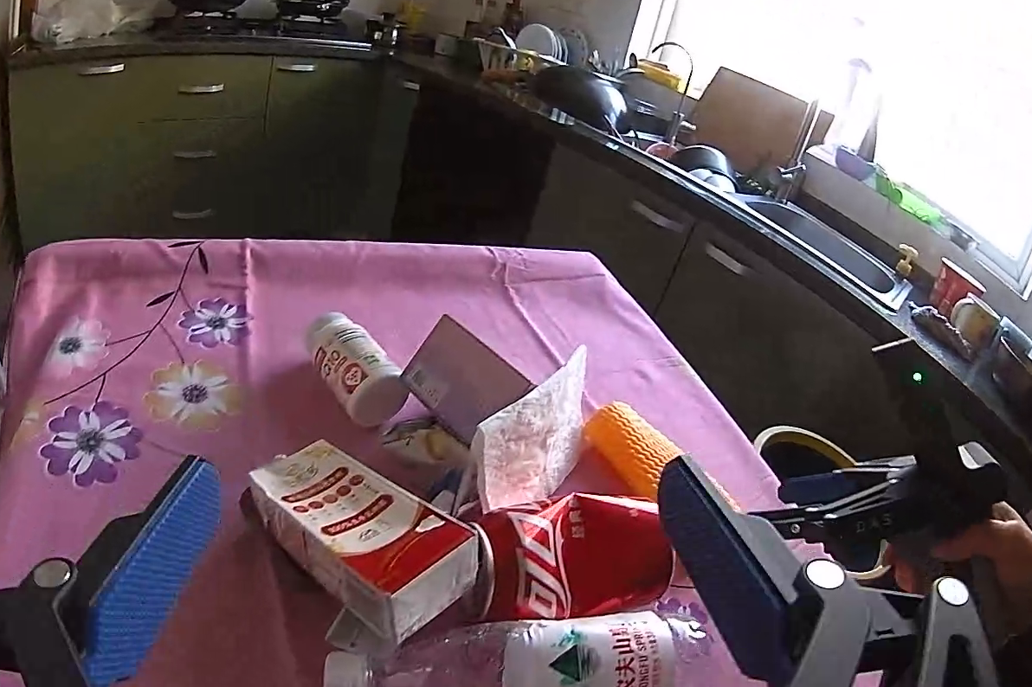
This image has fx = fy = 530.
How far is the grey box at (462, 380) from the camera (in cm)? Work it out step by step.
Actual size: about 5.4 cm
Edges: (434, 416), (490, 348)
Size in the image = sqrt((490 - 434)^2 + (416 - 348)^2) = 88 px
Depth = focal length * actual size / size in the image = 530 * 5.4 / 88 = 32.5 cm
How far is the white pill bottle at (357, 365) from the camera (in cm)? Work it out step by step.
Actual size: about 4.5 cm
Edges: (330, 389), (380, 346)
Size in the image = sqrt((380 - 330)^2 + (389 - 346)^2) = 66 px
Depth = focal length * actual size / size in the image = 530 * 4.5 / 66 = 36.1 cm
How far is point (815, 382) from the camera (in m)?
0.72
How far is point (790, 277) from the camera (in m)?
0.74
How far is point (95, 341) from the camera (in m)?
0.36
